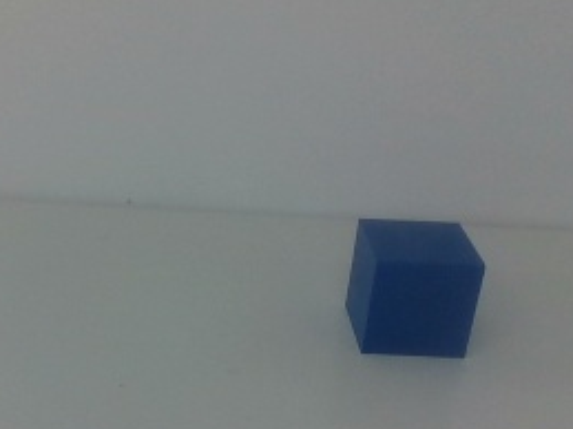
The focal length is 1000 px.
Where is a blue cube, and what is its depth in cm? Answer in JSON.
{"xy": [414, 273], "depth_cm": 46.3}
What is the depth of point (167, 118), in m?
0.615
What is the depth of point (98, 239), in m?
0.602
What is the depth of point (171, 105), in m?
0.610
